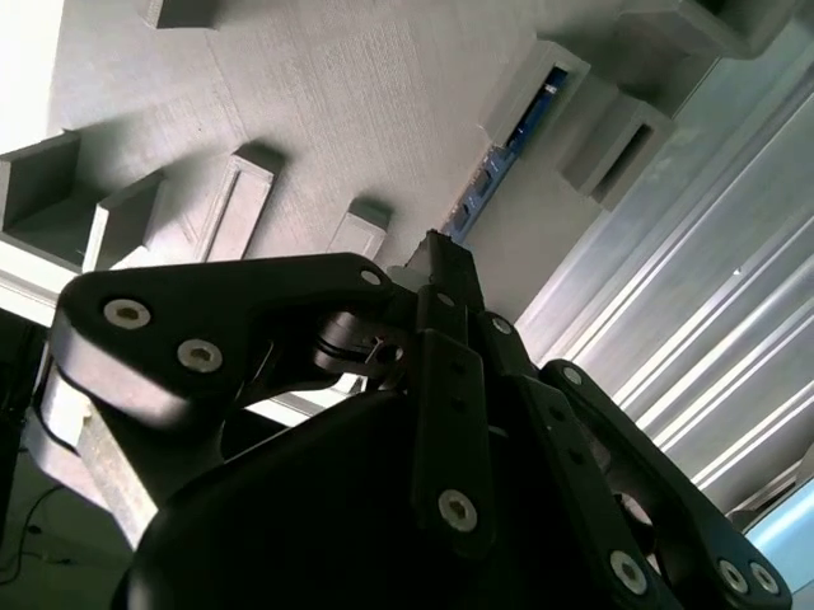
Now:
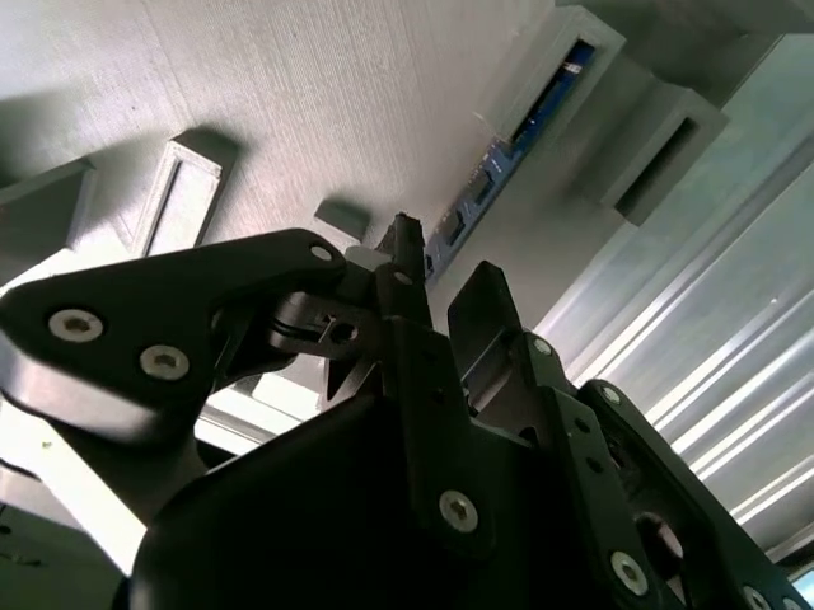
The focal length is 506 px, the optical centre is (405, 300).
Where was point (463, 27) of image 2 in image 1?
[464, 56]
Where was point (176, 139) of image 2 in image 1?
[236, 153]
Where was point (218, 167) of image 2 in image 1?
[270, 174]
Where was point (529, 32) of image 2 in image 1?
[517, 58]
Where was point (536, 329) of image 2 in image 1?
[533, 303]
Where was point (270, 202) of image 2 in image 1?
[310, 202]
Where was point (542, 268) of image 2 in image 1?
[536, 250]
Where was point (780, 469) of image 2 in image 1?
[753, 422]
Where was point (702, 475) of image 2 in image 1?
[685, 430]
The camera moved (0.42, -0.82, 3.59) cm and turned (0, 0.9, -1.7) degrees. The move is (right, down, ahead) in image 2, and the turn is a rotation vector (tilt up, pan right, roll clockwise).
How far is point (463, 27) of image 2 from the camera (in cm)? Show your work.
In image 1: (464, 56)
Lens distortion: small
With the camera's turn undone = (464, 56) rotated by (0, -0.9, 1.7) degrees = (463, 58)
Parallax in y = 58 - 27 = 31 px
Pixels from centre = 58 - 300 = -242 px
Depth = (focal length * move down - pixels from centre * move ahead) / parallax = (506 * (-0.82) - (-242) * 3.59) / 31 = (-414.92 - (-868.78)) / 31 = 453.86 / 31 = 14.6 cm
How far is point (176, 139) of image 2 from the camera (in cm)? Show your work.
In image 1: (236, 153)
Lens distortion: small
With the camera's turn undone = (236, 153) rotated by (0, -0.9, 1.7) degrees = (232, 147)
Parallax in x = 232 - 176 = 56 px
Pixels from centre = 232 - 405 = -173 px
Depth = (focal length * move right - pixels from centre * move ahead) / parallax = (506 * 0.42 - (-173) * 3.59) / 56 = (212.52 - (-621.07)) / 56 = 833.59 / 56 = 14.9 cm
